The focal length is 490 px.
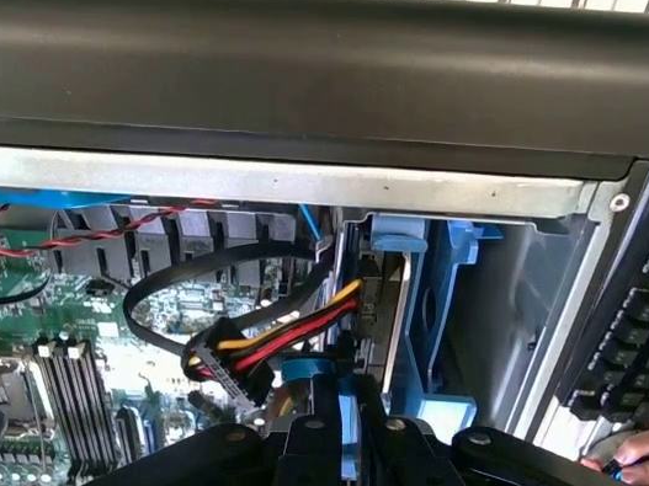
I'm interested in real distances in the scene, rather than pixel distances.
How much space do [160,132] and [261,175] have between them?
2.7 centimetres

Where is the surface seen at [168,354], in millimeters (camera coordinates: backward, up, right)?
(-347, -82, -114)

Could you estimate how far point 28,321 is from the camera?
0.333 meters

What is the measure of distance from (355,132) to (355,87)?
10mm

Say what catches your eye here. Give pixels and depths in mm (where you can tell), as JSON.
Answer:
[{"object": "disk", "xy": [308, 368]}, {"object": "blue carrier", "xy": [439, 293], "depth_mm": 199}]

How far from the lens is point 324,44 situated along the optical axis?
0.111m

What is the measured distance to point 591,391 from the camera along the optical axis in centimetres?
37.4

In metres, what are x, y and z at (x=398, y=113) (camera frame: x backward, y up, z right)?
(-0.117, 0.031, 0.018)

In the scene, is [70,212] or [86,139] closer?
[86,139]

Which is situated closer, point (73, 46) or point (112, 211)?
point (73, 46)

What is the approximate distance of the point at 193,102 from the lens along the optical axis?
11.4 centimetres

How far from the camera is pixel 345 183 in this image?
0.126m

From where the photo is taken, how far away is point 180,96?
114 mm

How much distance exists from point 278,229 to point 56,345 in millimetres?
219

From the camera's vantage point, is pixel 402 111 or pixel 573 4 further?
pixel 573 4

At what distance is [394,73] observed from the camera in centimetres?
11.3

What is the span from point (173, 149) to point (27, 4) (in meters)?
0.044

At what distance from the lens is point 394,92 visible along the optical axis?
0.376 ft
